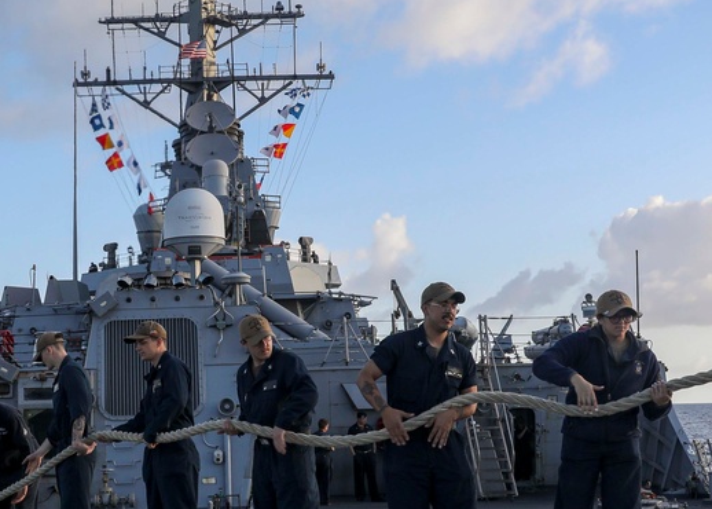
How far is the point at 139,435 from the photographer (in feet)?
22.9

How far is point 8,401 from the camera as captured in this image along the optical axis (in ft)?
55.8

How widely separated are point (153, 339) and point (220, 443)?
948cm

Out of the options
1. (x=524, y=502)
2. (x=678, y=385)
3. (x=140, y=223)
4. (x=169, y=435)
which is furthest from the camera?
(x=140, y=223)

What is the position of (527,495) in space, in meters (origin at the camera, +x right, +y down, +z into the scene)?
(2.66, 3.75, 17.81)

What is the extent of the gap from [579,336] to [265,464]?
1939 millimetres

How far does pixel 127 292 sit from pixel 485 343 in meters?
5.76

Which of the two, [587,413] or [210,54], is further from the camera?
[210,54]

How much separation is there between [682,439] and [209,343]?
7534mm

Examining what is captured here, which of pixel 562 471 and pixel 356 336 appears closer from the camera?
pixel 562 471

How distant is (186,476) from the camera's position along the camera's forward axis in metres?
6.73

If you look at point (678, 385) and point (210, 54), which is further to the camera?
point (210, 54)

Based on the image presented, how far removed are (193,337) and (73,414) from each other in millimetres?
9498

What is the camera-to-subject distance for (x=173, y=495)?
6649 millimetres

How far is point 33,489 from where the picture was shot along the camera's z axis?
8.31 meters

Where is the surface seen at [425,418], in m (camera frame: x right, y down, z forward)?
(0.34, 0.80, 5.57)

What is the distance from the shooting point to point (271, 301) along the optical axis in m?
18.9

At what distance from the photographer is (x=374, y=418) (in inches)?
681

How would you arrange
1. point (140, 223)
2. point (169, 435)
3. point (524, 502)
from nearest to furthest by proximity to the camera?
point (169, 435) → point (524, 502) → point (140, 223)

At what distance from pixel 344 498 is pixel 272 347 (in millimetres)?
11828

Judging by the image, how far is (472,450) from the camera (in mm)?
16741

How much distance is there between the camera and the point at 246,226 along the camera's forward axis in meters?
24.0

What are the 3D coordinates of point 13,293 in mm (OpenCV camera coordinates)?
(-6789, 779, 22704)
